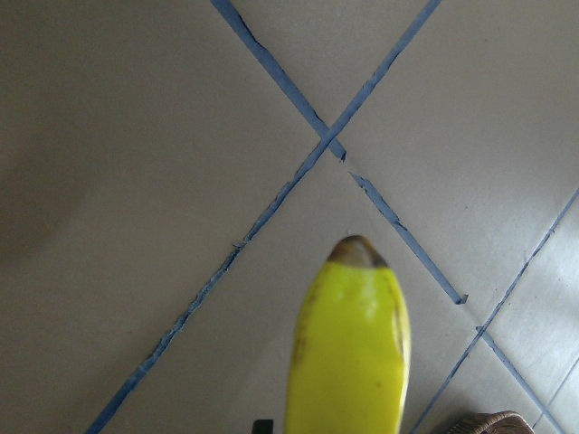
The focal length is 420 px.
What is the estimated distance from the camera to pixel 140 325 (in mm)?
295

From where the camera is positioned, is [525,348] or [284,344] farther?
[525,348]

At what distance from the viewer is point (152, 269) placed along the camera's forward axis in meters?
0.29

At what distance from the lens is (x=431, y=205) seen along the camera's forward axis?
42.8 centimetres

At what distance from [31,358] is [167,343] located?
0.285 ft

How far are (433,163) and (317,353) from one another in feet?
1.07

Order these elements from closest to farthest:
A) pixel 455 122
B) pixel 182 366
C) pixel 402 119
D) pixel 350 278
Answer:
pixel 350 278
pixel 182 366
pixel 402 119
pixel 455 122

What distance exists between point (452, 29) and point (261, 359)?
33.5 centimetres

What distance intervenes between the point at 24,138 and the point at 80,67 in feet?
0.16

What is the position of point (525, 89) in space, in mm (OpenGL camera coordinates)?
(255, 141, -455)

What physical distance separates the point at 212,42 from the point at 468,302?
43.4 centimetres

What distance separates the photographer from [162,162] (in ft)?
0.88

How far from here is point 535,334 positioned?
66.6 centimetres

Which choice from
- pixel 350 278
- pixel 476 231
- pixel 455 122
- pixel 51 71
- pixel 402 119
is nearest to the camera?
pixel 350 278

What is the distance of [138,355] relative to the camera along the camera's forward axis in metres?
0.30

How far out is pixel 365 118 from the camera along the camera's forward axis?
348mm

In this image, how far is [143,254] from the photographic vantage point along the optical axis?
0.918 ft

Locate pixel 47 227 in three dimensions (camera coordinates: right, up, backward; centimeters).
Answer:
(-14.1, -0.5, -24.4)

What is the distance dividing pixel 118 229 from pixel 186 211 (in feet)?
0.15

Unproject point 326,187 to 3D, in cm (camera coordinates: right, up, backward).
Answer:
(3.0, 2.6, -34.7)

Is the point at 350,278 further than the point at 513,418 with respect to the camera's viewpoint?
No

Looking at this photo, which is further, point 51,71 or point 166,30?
point 166,30

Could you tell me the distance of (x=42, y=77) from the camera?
0.724ft
